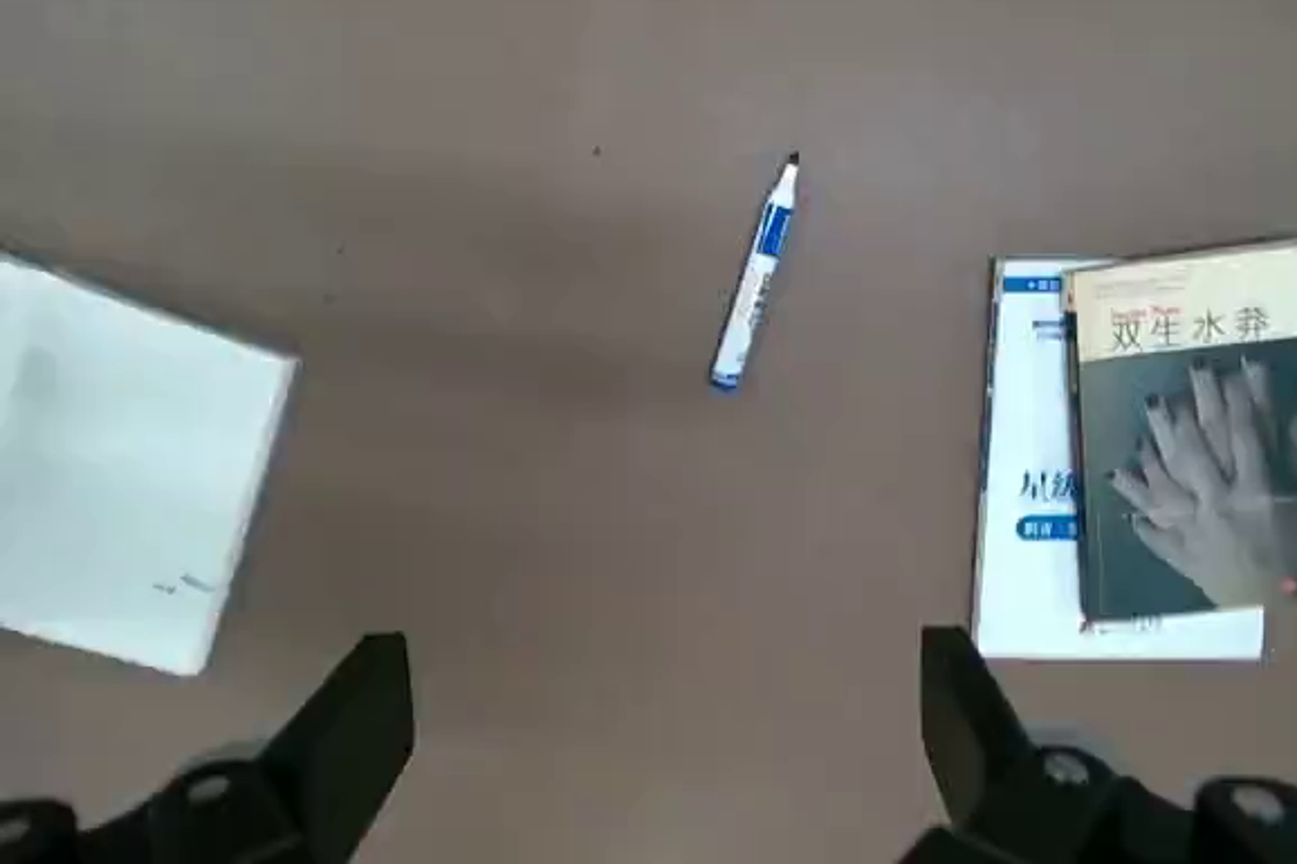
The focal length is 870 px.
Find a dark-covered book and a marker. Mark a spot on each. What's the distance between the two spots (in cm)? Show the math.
Dark-covered book: at (1221, 427), depth ≈ 48.2 cm
Marker: at (755, 272), depth ≈ 48.1 cm
Difference in the image plane ≈ 27.5 cm
Depth difference = 48.2 − 48.1 = 0.1 cm
Total distance = √(difference in the image plane² + depth difference²) = √(27.5² + 0.1²) = 27.5 cm
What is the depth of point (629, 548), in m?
0.517
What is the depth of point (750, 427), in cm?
50.6
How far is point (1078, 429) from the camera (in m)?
0.489
